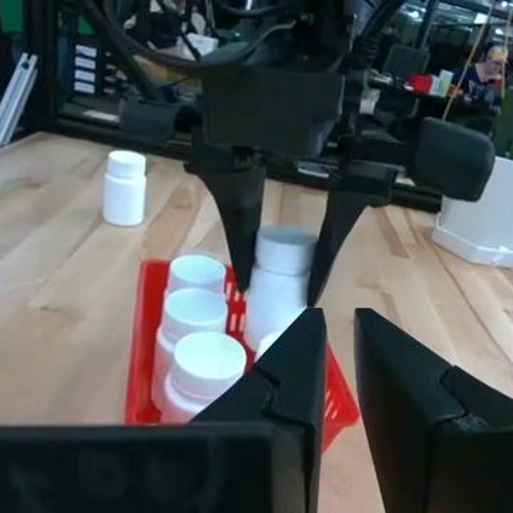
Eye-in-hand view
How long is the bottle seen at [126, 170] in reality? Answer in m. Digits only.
0.078
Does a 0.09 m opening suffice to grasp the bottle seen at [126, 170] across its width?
yes
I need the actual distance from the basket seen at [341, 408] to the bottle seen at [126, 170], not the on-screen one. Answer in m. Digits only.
0.347
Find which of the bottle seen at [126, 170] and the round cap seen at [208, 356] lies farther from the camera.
bottle
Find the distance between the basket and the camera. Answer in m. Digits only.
0.244
